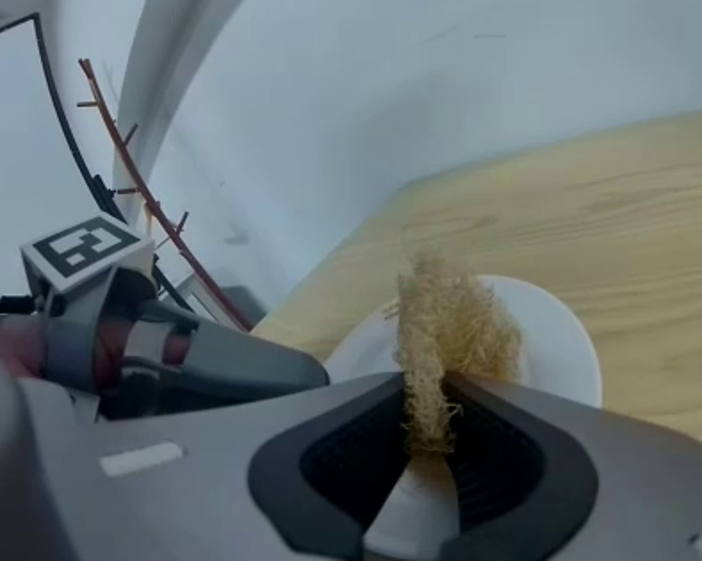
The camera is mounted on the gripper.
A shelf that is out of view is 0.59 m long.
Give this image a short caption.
Gripper holding a bristly scrubber over a plate

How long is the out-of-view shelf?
0.59 m

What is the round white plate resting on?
The plate is on a light wooden table.

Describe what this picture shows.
A gripper with dark jaws holds a tan, fibrous scrubber by its pale handle above a white plate on a wooden table, with a second gripper-like device at the left.

So is the point at 528,266 further from the camera than 30 centimetres, would you say? (Y/N)
N

